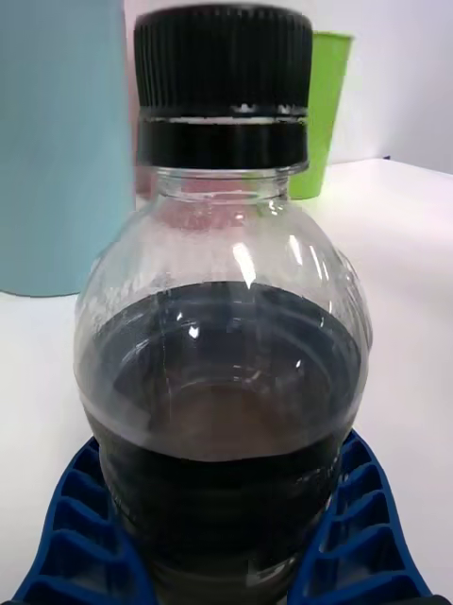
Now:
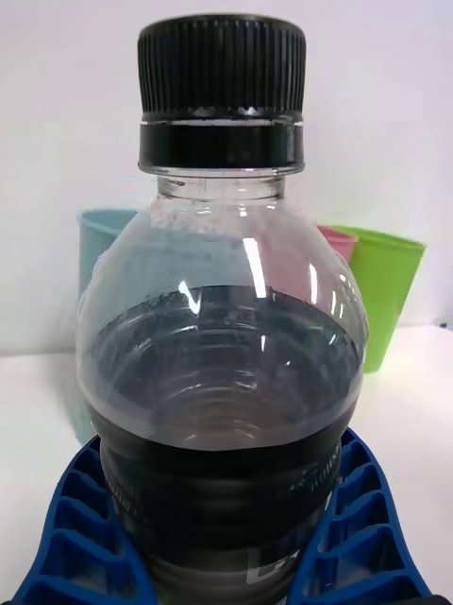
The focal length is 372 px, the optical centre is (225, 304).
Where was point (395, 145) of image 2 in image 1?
out of view
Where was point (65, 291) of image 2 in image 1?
out of view
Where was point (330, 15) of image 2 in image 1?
out of view
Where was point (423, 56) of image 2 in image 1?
out of view
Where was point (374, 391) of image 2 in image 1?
[312, 211]
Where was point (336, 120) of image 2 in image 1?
out of view
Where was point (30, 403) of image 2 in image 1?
out of view
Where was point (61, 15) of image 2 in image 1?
out of view
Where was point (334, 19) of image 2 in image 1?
out of view
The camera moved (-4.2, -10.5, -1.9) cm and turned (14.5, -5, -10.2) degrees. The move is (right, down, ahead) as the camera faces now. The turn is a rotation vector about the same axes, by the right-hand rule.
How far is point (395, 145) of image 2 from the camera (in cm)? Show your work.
In image 1: out of view, so can't triangulate
Depth by eye ≈ 67.5 cm
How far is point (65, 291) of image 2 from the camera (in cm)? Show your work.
In image 1: out of view, so can't triangulate
Depth by eye ≈ 50.3 cm
